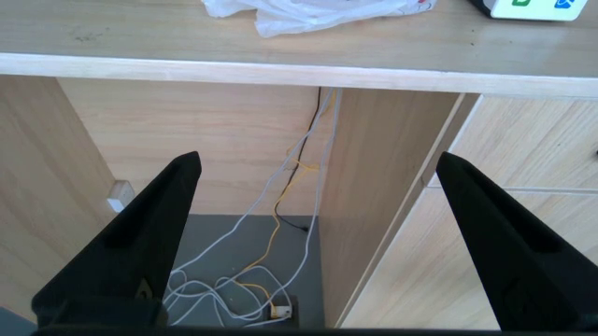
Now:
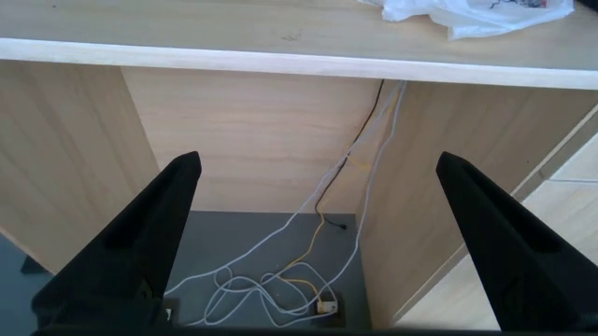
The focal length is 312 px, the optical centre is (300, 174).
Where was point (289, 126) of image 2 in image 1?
[234, 127]
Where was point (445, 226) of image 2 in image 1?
[365, 232]
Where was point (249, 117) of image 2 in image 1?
[191, 118]
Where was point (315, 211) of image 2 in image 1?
[273, 213]
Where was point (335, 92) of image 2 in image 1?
[276, 92]
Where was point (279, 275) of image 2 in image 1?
[235, 279]
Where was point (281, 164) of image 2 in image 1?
[233, 166]
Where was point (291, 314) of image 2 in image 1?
[242, 319]
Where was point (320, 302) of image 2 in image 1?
[274, 307]
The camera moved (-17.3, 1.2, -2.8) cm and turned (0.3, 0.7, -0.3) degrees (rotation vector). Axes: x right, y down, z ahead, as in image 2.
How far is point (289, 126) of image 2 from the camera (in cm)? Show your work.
Same point in image 1: (234, 127)
Lens distortion: small
With the camera's turn undone = (234, 127) rotated by (-0.3, -0.7, 0.3) degrees = (230, 128)
Parallax in x = 230 − 289 = -59 px
Pixels from centre = 230 − 300 = -70 px
Depth = (focal length × move right − pixels from centre × move ahead) / parallax = (312 × (-17.3) − (-70) × (-2.8)) / (-59) = (-5397.6 − 196) / (-59) = -5593.6 / (-59) = 94.8 cm
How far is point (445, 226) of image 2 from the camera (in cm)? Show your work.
Same point in image 1: (365, 232)
Lens distortion: small
With the camera's turn undone = (365, 232) rotated by (-0.3, -0.7, 0.3) degrees = (361, 234)
Parallax in x = 361 − 445 = -84 px
Pixels from centre = 361 − 300 = 61 px
Depth = (focal length × move right − pixels from centre × move ahead) / parallax = (312 × (-17.3) − 61 × (-2.8)) / (-84) = (-5397.6 − (-170.8)) / (-84) = -5226.8 / (-84) = 62.2 cm
